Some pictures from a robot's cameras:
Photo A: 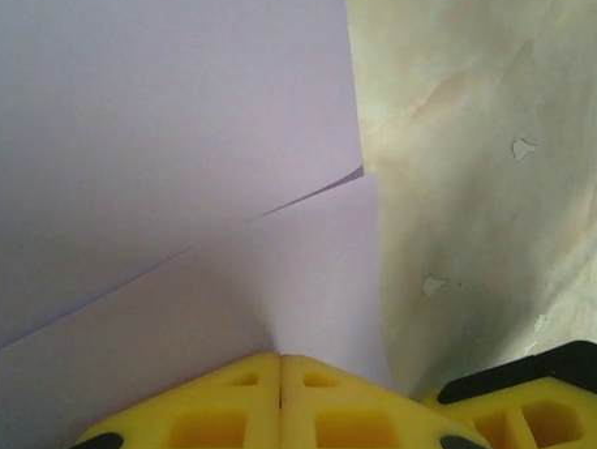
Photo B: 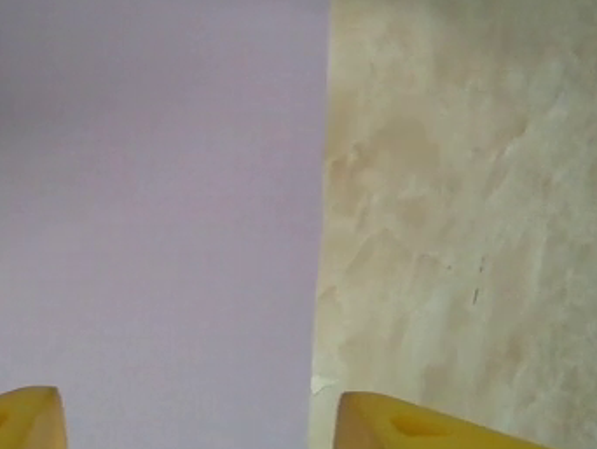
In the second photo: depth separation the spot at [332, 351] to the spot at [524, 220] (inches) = 5
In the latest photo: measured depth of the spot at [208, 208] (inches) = 7
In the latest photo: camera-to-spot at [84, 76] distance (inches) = 5
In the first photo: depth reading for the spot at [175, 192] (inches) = 3
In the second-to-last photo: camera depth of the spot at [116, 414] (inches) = 3
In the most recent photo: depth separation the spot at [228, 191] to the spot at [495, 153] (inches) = 5
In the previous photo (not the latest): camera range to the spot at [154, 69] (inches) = 3
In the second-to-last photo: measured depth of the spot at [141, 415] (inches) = 3
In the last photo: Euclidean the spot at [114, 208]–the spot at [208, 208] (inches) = 1
